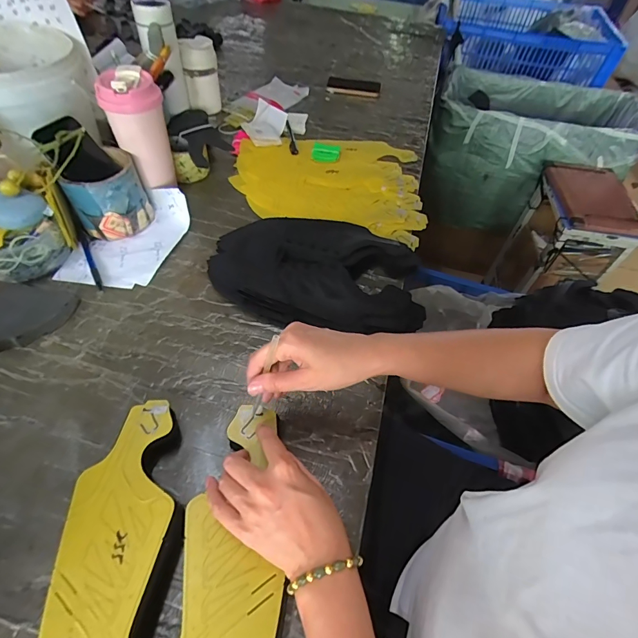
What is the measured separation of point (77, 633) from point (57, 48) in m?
0.799

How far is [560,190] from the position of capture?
1.163 metres

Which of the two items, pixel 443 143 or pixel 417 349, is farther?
pixel 443 143

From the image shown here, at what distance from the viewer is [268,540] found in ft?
1.005

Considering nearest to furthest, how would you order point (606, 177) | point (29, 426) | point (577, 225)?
point (29, 426)
point (577, 225)
point (606, 177)

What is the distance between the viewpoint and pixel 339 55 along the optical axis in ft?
3.738

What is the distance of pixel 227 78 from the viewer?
1.012m

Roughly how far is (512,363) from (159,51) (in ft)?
2.300

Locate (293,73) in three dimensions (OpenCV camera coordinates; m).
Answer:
(-0.074, -0.718, 1.094)

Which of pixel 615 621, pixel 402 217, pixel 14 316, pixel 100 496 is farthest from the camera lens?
pixel 402 217

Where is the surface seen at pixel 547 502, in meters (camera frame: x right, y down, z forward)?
(0.137, 0.110, 0.224)

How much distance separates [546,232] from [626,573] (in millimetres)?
1464

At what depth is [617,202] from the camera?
45.07 inches

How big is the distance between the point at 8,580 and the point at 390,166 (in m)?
0.838

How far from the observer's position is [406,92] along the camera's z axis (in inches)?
39.39

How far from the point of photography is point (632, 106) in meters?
1.380

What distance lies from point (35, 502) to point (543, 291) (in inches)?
34.20

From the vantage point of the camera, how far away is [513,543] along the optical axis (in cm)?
23.7

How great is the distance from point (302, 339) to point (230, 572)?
205 mm

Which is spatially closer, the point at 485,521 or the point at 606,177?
the point at 485,521

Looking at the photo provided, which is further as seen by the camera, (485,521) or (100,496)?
(100,496)

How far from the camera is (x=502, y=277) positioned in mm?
1462

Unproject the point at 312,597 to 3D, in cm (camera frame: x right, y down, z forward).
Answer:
(-0.5, 21.0, 28.2)
